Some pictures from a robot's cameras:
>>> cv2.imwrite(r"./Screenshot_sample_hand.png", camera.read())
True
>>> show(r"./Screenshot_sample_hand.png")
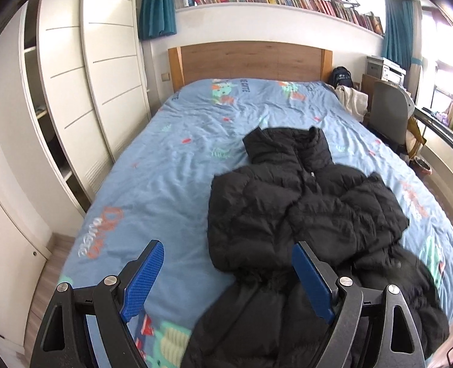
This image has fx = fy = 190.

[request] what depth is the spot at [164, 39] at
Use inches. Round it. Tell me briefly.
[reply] Approximately 52 inches.
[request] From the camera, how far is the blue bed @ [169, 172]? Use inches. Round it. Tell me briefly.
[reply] Approximately 24 inches.
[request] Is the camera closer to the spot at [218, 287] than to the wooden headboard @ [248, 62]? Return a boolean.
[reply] true
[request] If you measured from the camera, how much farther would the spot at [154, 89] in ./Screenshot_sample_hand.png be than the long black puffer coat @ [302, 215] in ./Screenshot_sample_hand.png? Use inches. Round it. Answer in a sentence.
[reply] That's about 53 inches.
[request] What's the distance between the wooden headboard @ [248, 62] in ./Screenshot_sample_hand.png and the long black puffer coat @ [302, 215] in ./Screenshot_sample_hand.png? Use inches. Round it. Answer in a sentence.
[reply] It comes to 64 inches.
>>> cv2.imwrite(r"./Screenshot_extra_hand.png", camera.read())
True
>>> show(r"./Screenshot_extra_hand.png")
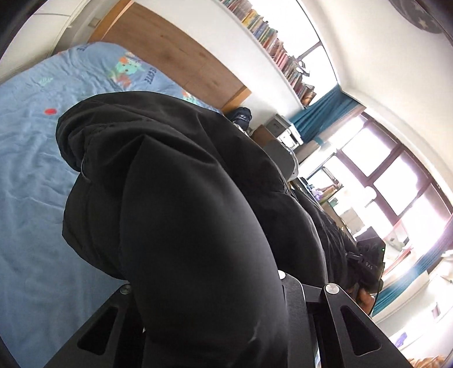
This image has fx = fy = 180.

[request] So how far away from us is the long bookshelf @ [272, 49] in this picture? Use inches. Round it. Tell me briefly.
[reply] Depth: 54 inches.
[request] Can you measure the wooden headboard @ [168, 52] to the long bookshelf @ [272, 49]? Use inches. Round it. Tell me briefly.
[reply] Best guess: 40 inches.
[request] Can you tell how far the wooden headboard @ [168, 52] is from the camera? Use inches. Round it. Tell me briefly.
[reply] 43 inches from the camera.
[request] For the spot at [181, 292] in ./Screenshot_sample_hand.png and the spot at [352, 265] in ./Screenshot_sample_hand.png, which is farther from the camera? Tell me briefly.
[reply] The spot at [181, 292] in ./Screenshot_sample_hand.png.
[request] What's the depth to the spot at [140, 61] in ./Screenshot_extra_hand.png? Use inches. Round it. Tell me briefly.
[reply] Approximately 38 inches.
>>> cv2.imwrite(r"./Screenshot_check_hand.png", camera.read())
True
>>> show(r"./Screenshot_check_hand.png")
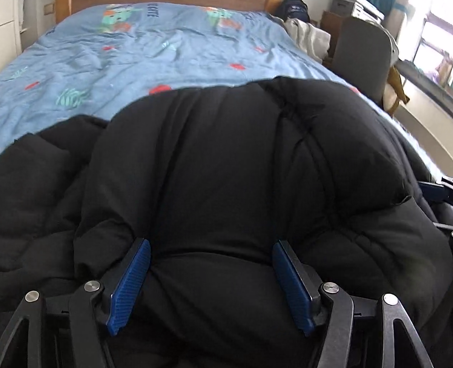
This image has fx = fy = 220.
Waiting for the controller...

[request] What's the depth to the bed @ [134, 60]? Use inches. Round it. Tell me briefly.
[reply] Roughly 18 inches from the viewpoint.
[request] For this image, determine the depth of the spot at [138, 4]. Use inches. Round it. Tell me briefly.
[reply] Somewhere near 34 inches.
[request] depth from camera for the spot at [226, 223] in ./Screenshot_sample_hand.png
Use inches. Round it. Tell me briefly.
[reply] 14 inches.
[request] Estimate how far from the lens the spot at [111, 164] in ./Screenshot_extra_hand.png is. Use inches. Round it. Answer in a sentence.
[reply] The camera is 3 inches from the spot at [111, 164] in ./Screenshot_extra_hand.png.
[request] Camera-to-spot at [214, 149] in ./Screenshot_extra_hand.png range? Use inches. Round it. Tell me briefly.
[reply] 5 inches, roughly.
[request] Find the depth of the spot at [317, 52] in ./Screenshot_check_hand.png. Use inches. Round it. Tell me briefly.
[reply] Estimated at 48 inches.
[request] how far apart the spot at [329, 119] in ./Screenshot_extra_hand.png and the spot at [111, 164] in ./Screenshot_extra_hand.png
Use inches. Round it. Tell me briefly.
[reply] Roughly 103 inches in a straight line.
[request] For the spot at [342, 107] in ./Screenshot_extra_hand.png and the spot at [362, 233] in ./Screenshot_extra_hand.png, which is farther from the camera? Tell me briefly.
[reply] Farther: the spot at [342, 107] in ./Screenshot_extra_hand.png
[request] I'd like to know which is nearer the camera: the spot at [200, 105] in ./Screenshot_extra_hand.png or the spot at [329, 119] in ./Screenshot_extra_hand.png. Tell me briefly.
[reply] The spot at [200, 105] in ./Screenshot_extra_hand.png.
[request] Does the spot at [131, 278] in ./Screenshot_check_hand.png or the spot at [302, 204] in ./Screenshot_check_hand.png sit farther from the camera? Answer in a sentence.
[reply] My answer is the spot at [302, 204] in ./Screenshot_check_hand.png.
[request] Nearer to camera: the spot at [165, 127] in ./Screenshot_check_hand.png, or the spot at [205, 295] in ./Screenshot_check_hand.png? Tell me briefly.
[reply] The spot at [205, 295] in ./Screenshot_check_hand.png, I think.
